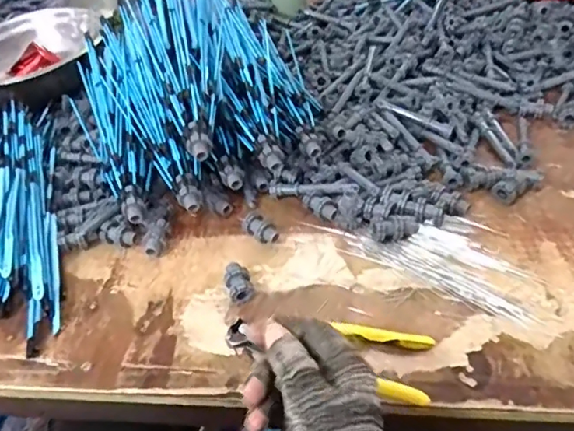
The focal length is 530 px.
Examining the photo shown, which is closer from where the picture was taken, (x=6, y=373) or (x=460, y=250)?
(x=6, y=373)

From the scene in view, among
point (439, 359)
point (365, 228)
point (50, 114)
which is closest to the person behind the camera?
point (439, 359)

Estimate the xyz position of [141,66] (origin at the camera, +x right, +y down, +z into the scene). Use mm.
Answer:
(-168, -173, 615)

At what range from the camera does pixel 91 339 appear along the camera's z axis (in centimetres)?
46.9

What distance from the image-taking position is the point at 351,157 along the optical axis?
1.991 feet

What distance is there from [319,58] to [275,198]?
290 millimetres

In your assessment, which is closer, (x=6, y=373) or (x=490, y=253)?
(x=6, y=373)

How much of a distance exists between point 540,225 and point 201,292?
335 mm

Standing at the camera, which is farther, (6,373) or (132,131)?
(132,131)

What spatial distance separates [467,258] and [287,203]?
0.195 m

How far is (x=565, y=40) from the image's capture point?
735 millimetres

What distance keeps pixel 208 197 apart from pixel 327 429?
1.119 feet

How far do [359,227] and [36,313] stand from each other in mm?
313

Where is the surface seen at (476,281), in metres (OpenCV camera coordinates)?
(0.170, 0.059, 0.476)

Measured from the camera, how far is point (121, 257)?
542 mm

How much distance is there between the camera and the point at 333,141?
0.617m

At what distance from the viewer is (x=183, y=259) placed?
531mm

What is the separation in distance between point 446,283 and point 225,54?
36.1 cm

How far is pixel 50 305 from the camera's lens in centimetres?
48.2

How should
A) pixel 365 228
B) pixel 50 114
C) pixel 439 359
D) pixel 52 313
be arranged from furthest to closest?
pixel 50 114 → pixel 365 228 → pixel 52 313 → pixel 439 359

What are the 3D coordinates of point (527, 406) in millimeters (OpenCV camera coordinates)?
(175, 139, 386)

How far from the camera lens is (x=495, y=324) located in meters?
0.441

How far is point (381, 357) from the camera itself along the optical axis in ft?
1.399
